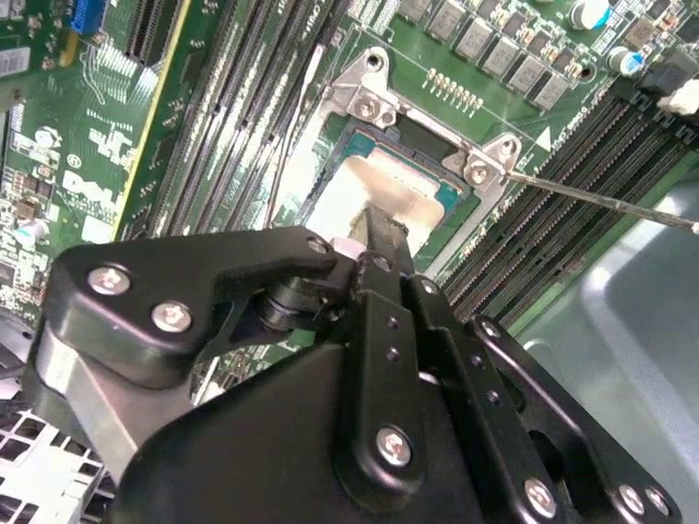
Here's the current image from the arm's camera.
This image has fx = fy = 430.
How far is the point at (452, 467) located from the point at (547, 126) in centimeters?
My estimate is 12.4 centimetres.
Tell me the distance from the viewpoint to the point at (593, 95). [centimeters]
14.5 centimetres from the camera.
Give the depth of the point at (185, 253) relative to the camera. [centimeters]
I'd estimate 8.6 centimetres.
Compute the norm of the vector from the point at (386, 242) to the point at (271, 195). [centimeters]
I'd say 4.7 centimetres.
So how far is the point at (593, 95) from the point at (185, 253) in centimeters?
The distance is about 14.1 centimetres.
